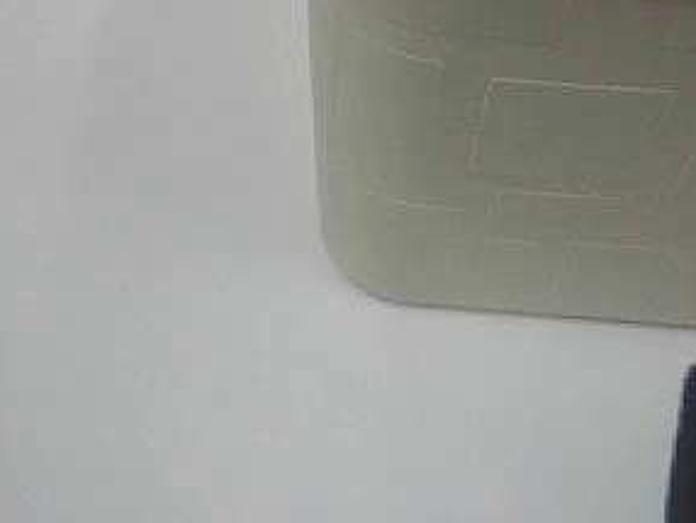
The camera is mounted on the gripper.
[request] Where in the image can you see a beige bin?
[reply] <648, 127>
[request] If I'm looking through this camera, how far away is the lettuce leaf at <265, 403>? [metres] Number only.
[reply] Can't see any lettuce leaf
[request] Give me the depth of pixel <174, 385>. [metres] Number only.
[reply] 0.393
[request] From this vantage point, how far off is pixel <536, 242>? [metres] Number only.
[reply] 0.365
